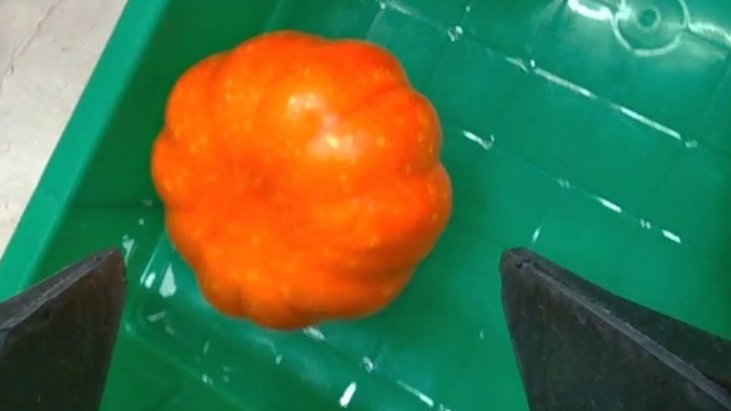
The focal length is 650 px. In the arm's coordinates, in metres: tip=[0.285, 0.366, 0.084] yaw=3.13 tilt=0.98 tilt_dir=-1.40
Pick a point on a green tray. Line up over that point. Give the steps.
Green tray: at (607, 43)
Spot straight below the gripper: (323, 274)
Offset right in the picture ≈ 0.077 m
Offset up in the picture ≈ 0.069 m
Picture right, in the arm's axes = (cos(yaw), sin(yaw)) = (cos(3.13), sin(3.13)) = (-1.000, 0.012)
Picture up, in the arm's axes = (-sin(yaw), cos(yaw)) = (-0.012, -1.000)
Move = offset right × picture right + offset up × picture up = 0.077 × (-1.000, 0.012) + 0.069 × (-0.012, -1.000) = (-0.078, -0.068) m
Target = tip + move = (0.285, 0.366) + (-0.078, -0.068) = (0.207, 0.298) m
Length of the move = √((-0.078)² + (-0.068)²) = 0.103 m
Lined up to begin with (within 0.02 m)? 0.103 ≥ 0.02, so no
